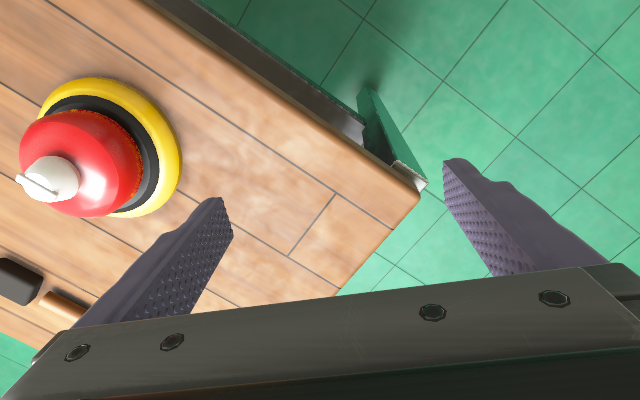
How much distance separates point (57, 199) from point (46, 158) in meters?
0.035

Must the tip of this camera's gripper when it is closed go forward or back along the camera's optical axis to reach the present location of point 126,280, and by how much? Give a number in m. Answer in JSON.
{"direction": "back", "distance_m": 0.064}

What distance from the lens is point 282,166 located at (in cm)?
38.2

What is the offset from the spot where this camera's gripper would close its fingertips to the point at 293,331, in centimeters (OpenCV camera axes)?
(-1.1, 2.4, -11.8)

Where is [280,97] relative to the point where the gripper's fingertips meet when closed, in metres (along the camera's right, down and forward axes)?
(-0.045, -0.101, 0.172)

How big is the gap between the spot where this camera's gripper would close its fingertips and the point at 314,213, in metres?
0.216

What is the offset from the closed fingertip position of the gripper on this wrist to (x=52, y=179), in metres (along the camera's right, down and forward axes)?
(-0.221, -0.017, 0.106)

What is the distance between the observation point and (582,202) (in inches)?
48.44

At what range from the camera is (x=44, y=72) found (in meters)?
0.359

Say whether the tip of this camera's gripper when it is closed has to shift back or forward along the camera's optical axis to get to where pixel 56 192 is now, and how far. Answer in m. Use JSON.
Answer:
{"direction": "forward", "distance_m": 0.109}

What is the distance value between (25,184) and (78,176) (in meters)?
0.036

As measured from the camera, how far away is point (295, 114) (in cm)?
36.0

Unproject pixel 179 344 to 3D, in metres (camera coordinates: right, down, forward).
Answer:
(-0.027, 0.028, 0.071)

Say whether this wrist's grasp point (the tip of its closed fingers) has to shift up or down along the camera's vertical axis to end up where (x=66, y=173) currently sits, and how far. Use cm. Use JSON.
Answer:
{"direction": "up", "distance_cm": 2.2}

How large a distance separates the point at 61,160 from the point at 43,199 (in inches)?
1.36

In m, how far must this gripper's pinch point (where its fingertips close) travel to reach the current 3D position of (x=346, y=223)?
0.220

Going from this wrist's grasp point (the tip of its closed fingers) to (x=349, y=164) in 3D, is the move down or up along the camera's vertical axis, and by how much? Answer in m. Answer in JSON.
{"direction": "up", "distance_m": 0.037}

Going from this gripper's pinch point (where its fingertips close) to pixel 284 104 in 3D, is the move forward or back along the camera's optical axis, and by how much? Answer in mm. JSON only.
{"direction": "forward", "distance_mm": 171}

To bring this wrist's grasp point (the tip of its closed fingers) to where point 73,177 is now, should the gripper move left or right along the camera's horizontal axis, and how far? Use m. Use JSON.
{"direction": "left", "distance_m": 0.213}

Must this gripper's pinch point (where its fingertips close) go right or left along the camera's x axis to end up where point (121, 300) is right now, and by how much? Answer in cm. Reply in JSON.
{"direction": "left", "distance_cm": 6.6}
